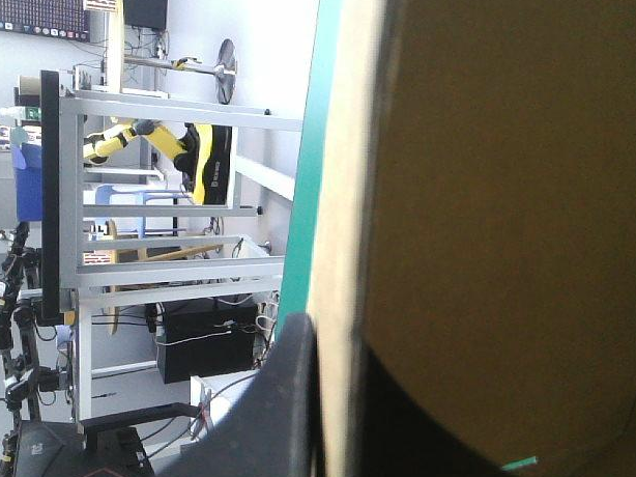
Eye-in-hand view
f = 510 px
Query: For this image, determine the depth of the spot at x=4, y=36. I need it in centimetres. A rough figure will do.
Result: 453 centimetres.
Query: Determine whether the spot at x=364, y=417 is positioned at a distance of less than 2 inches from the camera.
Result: Nope.
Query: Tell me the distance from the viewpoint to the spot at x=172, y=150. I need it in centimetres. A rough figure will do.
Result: 405 centimetres.
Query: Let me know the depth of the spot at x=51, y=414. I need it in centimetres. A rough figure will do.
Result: 289 centimetres.
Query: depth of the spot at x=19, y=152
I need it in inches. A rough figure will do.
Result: 81 inches.
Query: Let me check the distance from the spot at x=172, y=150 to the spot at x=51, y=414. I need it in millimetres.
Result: 2050 millimetres.
